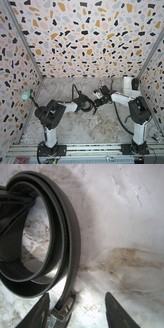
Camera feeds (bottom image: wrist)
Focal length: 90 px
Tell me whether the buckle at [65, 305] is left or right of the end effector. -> Left
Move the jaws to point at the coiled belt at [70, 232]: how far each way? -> 0.9 cm to the left, then 5.6 cm up
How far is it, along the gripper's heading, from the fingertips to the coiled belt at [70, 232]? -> Approximately 3.3 cm
